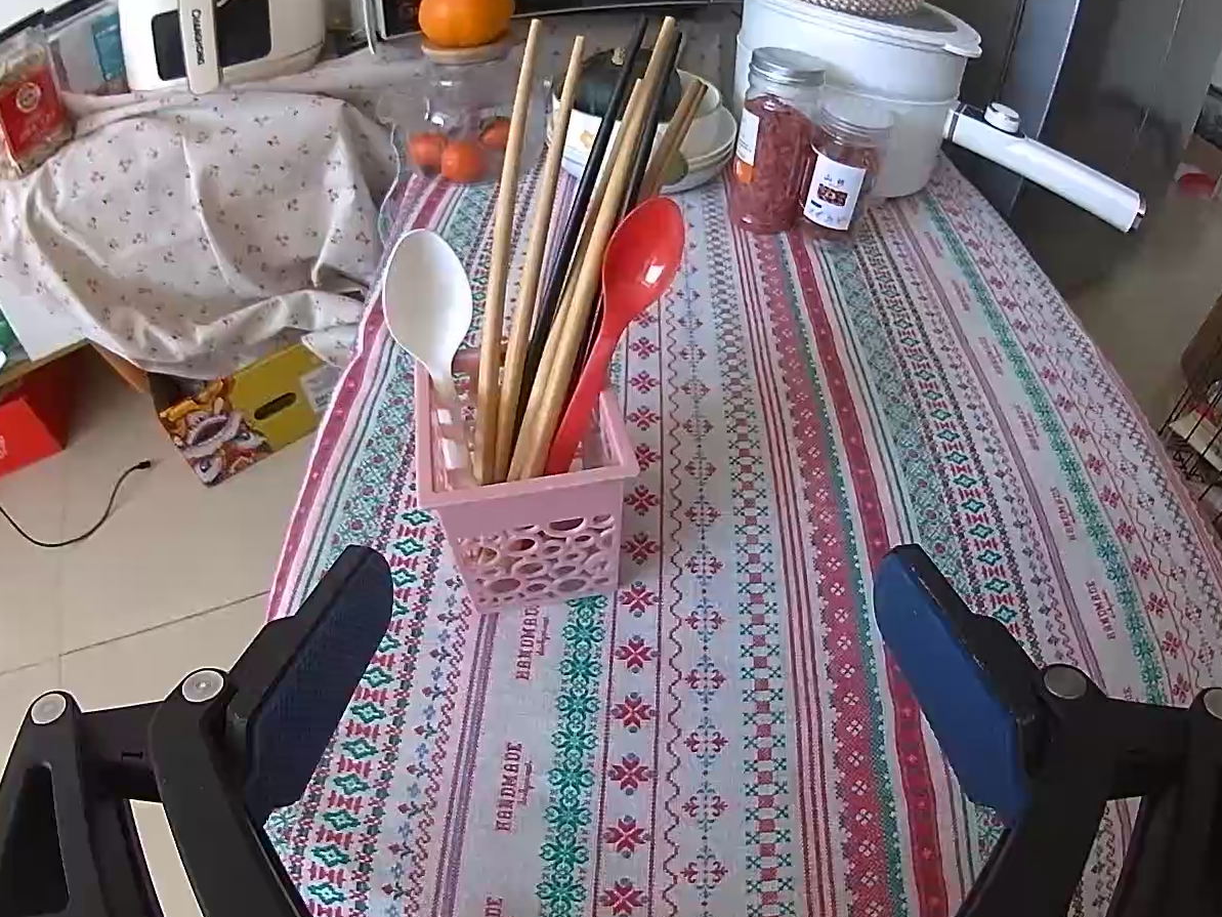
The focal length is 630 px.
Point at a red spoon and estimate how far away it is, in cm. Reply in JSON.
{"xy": [631, 302], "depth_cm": 23.5}
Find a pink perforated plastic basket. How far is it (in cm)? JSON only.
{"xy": [544, 523], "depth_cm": 22.9}
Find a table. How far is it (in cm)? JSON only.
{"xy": [861, 507], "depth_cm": 32.6}
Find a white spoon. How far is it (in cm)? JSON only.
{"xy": [428, 307], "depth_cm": 23.9}
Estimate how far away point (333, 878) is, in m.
0.171
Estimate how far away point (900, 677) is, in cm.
25.4
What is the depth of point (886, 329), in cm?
43.9
